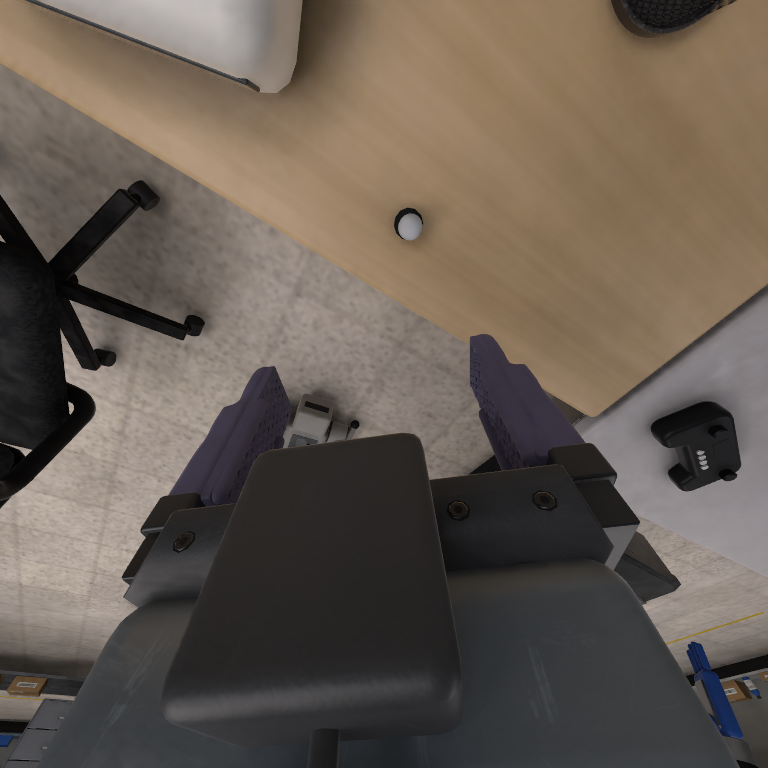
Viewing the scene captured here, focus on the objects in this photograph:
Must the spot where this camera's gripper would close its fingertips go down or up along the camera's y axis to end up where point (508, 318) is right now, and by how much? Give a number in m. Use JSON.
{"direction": "up", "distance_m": 0.060}

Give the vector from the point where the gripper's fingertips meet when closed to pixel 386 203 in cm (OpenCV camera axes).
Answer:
(0.7, -13.8, 8.9)

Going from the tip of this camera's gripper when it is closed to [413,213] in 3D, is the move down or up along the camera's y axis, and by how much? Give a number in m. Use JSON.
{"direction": "up", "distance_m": 0.132}

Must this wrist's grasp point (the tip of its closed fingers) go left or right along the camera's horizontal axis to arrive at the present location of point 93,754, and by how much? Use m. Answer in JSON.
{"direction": "left", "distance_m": 0.036}

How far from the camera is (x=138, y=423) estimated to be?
51.41 inches

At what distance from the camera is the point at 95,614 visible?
238.1 cm

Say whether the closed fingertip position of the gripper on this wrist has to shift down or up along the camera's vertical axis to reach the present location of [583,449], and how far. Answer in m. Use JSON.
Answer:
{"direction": "down", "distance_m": 0.022}

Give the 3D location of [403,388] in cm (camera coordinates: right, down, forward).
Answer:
(7.8, 1.8, 124.0)

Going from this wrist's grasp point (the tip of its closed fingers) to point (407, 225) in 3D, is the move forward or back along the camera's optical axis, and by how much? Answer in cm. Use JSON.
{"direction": "forward", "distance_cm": 7.5}

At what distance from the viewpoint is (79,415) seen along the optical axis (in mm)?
662

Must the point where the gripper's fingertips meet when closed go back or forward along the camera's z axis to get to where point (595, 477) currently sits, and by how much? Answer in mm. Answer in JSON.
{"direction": "back", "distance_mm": 82}

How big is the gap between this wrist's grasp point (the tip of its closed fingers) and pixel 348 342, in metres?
0.98

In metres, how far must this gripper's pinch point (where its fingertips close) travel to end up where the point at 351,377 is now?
1.05

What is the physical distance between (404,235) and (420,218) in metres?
0.03

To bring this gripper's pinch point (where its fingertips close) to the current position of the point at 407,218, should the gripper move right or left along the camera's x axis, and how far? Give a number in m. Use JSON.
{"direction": "right", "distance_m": 0.022}

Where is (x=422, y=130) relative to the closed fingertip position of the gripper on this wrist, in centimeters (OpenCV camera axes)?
(3.2, -17.6, 6.4)

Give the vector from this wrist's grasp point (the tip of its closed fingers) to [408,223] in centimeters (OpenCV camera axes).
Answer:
(2.3, -11.5, 7.5)

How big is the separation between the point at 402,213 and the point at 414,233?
1.03 inches

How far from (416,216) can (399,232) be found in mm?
17

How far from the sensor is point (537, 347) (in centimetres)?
32.6
